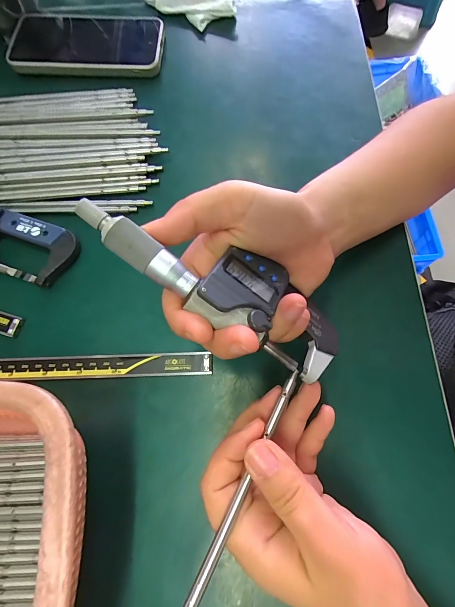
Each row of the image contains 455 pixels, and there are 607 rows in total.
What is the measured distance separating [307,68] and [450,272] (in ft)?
3.575

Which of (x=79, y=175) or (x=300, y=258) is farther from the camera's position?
(x=79, y=175)

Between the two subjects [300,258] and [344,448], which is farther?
[344,448]

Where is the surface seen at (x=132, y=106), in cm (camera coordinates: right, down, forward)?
(-9.0, -19.0, 30.7)

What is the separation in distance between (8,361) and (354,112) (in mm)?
369

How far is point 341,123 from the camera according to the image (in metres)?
0.292

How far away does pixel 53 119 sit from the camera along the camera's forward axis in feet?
0.993

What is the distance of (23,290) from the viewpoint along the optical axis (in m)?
0.266

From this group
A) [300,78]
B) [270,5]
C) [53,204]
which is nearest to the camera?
[53,204]

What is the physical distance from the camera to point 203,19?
326 millimetres

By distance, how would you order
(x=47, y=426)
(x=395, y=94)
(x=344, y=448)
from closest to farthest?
(x=47, y=426)
(x=344, y=448)
(x=395, y=94)

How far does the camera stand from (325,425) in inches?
7.14

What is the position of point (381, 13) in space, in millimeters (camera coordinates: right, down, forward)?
(687, -1278, 1312)

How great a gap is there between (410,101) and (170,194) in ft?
3.441

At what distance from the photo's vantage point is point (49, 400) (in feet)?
0.535

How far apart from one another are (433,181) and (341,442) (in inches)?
8.33

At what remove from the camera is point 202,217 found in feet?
0.542

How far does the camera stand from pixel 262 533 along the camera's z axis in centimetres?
14.3

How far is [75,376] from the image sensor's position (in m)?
0.234

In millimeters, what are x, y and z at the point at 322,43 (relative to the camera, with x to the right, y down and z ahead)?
(102, -274, 318)

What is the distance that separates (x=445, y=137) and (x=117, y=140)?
10.77 inches

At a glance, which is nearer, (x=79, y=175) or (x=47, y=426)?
(x=47, y=426)

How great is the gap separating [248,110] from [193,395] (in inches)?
10.73
